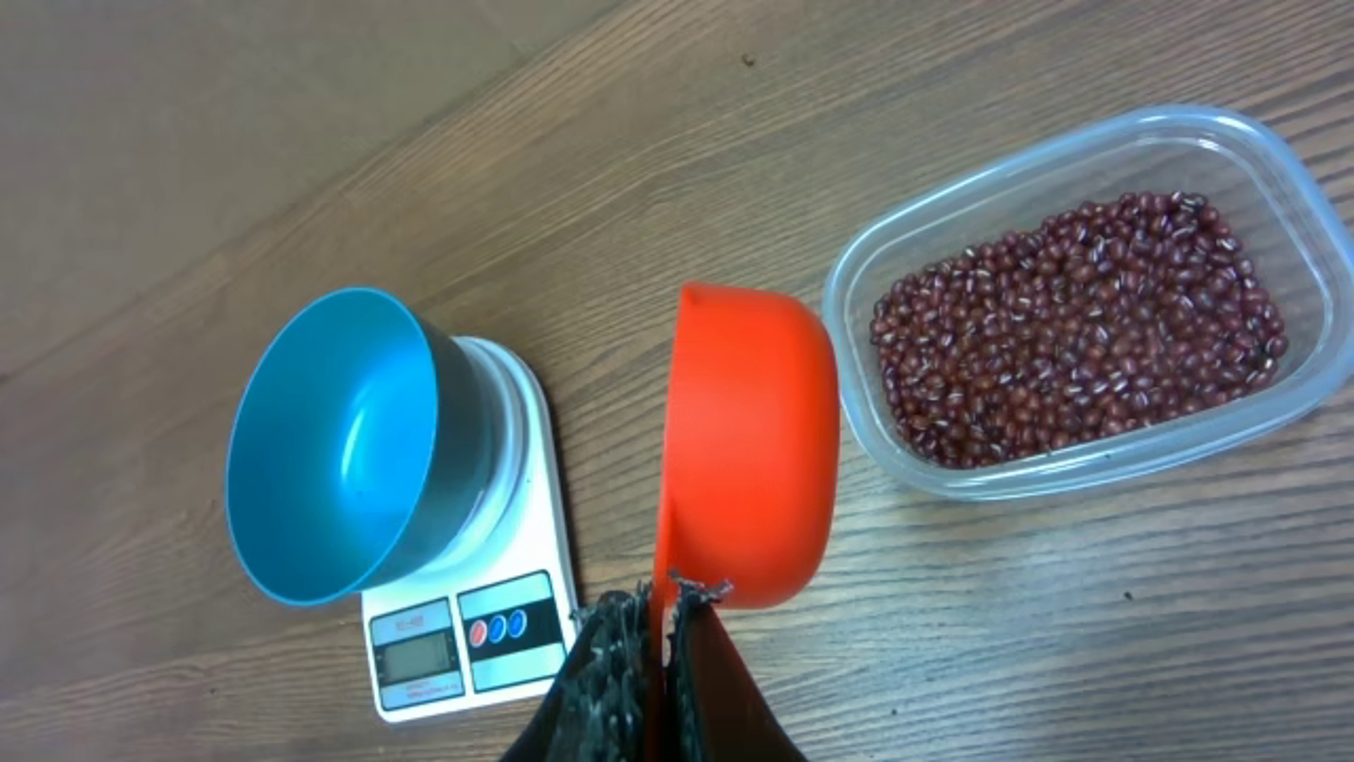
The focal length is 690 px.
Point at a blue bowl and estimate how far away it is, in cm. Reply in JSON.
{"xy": [360, 437], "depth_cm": 43.3}
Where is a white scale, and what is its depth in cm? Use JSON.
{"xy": [468, 625], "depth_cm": 38.8}
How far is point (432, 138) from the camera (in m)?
0.542
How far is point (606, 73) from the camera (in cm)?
46.8
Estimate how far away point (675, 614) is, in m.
0.086
